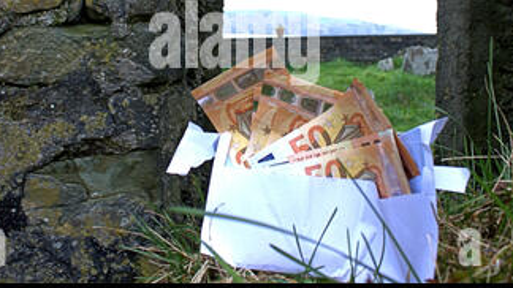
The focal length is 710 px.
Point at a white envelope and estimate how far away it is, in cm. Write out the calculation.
Position in the image: (320, 214)
Endpoints: (168, 170), (437, 230)
Span in the image = √((437 − 168)² + (230 − 170)²) = 276 px
Physical span ≈ 19.3 cm
Distance from the camera = focal length × physical span / span in the image = 710 × 19.3 / 276 = 49.6 cm
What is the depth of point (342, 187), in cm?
49.9
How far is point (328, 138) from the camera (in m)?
0.55
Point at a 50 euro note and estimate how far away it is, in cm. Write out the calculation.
Position in the image: (336, 130)
Endpoints: (249, 159), (388, 121)
Span in the image = √((388 − 249)² + (159 − 121)²) = 144 px
Physical span ≈ 11.1 cm
Distance from the camera = focal length × physical span / span in the image = 710 × 11.1 / 144 = 54.7 cm
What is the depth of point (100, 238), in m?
0.56
